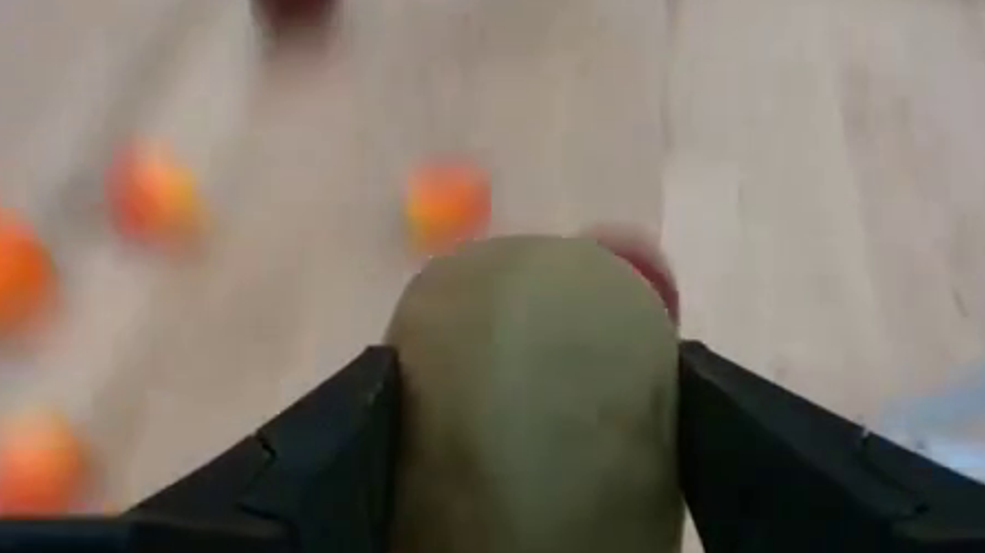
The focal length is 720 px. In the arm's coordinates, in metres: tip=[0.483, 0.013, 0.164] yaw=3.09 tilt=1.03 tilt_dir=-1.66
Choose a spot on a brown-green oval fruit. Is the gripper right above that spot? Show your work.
Brown-green oval fruit: pixel (532, 428)
Where the gripper would land: (530, 373)
Error right in the picture ≈ -0.002 m
Error up in the picture ≈ -0.015 m
Picture right, in the arm's axes = (cos(yaw), sin(yaw)) = (cos(3.09), sin(3.09)) = (-0.999, 0.052)
Picture up, in the arm's axes = (-sin(yaw), cos(yaw)) = (-0.052, -0.999)
Move = error right × picture right + error up × picture up = -0.002 × (-0.999, 0.052) + (-0.015) × (-0.052, -0.999) = (0.003, 0.015) m
Goal = tip + move = (0.483, 0.013) + (0.003, 0.015) = (0.486, 0.028) m
Length of the move = √(0.003² + 0.015²) = 0.015 m
Lined up (within 0.02 m)? 0.015 < 0.02, so yes
